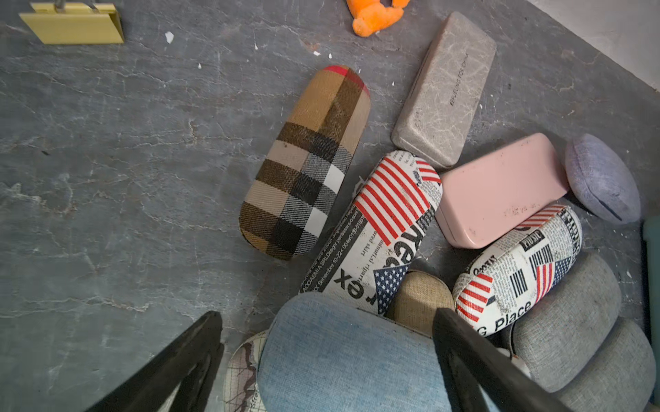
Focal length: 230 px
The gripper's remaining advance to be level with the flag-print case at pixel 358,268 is 0.06 metres.
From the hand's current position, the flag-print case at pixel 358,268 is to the right.
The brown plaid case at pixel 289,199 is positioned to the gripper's left.
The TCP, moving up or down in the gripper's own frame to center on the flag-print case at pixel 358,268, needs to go 0.03 metres down.
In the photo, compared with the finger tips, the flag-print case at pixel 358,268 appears higher.
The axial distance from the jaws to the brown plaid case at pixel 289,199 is 0.08 metres.
